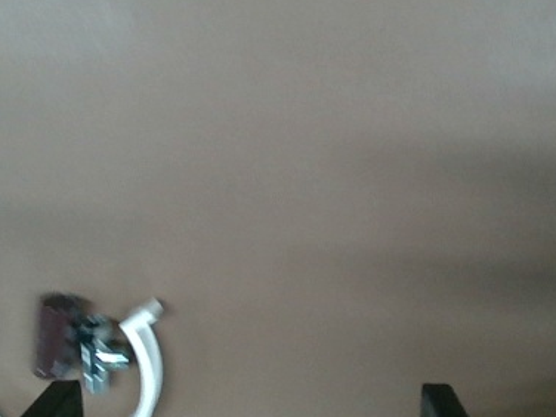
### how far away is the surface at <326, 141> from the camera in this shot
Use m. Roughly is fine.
Approximately 0.42 metres

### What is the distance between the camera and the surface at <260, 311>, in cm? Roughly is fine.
Approximately 45 centimetres

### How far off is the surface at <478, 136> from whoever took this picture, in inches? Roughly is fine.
Approximately 16 inches

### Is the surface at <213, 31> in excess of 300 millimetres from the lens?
Yes

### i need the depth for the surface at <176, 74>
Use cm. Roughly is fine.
Approximately 41 centimetres

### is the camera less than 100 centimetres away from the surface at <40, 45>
Yes

